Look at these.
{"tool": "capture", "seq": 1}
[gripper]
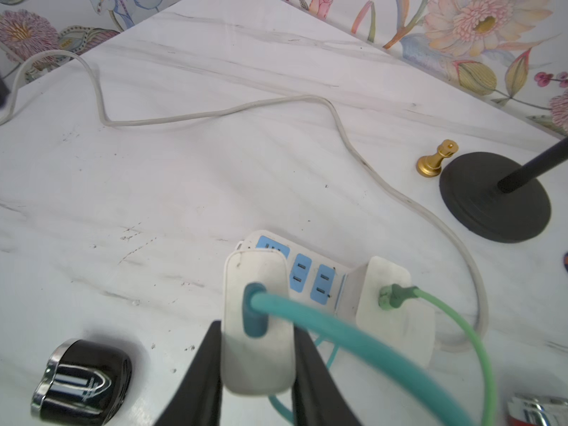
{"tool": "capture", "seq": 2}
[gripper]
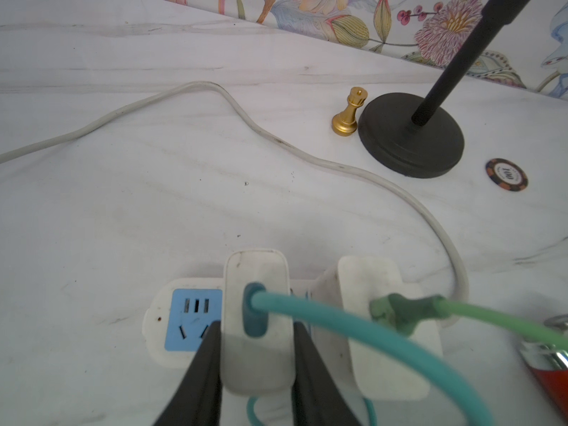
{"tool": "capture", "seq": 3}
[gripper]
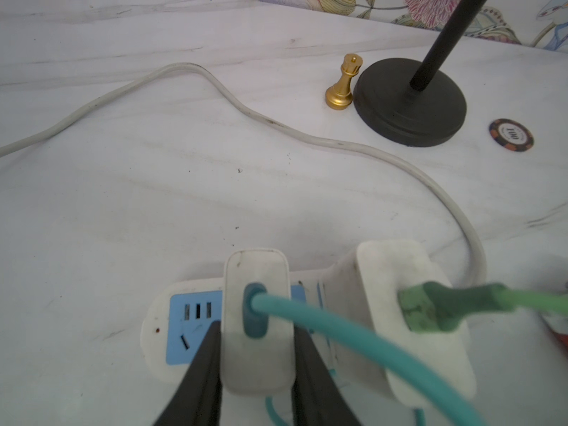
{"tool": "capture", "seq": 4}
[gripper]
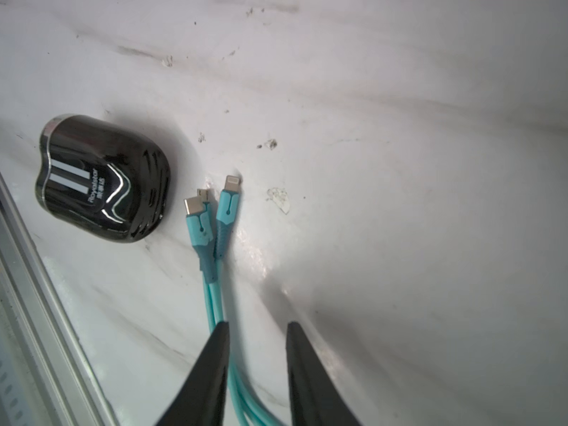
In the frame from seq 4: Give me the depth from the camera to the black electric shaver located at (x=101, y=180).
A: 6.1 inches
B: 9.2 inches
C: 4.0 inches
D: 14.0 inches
C
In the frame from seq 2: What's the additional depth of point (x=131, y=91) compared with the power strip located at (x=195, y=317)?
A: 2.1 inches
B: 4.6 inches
B
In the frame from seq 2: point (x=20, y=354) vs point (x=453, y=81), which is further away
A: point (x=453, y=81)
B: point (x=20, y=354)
A
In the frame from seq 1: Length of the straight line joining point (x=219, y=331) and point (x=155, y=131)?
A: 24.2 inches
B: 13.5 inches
B
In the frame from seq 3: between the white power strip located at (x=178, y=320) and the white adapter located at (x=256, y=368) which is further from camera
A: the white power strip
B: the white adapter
A
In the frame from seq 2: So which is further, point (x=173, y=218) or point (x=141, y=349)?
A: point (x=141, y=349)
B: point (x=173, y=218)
B
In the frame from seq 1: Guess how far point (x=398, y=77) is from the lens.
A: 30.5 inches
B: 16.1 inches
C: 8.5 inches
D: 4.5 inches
B
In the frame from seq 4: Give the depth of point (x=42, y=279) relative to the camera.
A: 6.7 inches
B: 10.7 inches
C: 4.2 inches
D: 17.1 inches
A
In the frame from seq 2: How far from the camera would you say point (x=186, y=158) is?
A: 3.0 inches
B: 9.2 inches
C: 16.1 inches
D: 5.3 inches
B
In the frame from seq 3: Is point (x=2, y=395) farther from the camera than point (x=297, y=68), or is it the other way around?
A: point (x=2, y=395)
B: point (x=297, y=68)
B
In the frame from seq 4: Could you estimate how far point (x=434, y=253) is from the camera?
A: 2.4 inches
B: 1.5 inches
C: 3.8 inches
C
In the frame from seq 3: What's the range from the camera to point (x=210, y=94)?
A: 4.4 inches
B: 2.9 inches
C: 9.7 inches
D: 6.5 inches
C
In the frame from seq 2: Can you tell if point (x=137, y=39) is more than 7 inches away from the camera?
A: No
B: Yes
B
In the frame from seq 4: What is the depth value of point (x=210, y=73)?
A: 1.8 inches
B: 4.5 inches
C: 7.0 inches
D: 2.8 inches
B
